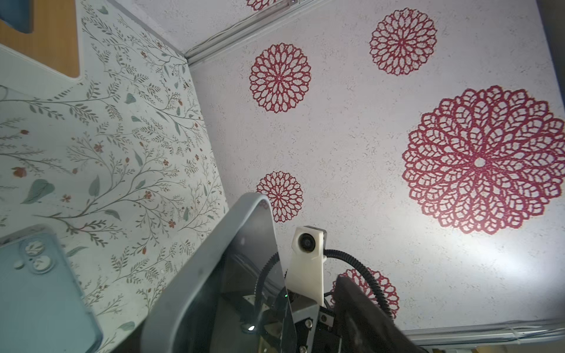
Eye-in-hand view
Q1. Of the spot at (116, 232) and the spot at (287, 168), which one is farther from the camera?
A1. I think the spot at (287, 168).

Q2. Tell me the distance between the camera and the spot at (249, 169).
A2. About 716 millimetres.

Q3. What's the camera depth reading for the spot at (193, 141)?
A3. Roughly 571 millimetres.

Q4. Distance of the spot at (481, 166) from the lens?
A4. Approximately 547 millimetres.

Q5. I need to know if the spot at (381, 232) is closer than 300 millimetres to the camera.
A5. No.

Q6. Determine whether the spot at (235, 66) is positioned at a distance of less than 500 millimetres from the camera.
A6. No.

